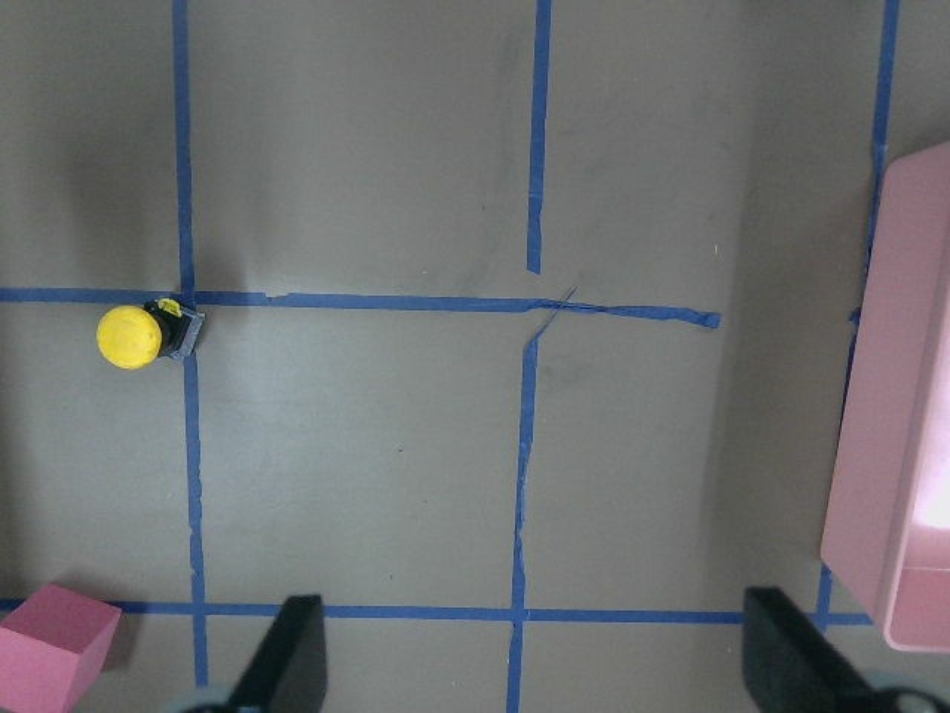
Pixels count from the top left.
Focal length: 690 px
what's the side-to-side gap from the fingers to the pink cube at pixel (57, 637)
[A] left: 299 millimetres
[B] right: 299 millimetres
A
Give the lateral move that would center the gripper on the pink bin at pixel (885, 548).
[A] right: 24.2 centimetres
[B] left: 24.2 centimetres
A
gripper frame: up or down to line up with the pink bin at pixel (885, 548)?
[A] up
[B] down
B
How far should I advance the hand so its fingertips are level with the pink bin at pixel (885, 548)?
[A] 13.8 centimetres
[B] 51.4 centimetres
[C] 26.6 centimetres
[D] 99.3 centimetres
C
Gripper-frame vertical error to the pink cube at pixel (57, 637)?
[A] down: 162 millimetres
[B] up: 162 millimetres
A
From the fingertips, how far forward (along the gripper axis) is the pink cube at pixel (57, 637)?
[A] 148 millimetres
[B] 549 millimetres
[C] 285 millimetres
C
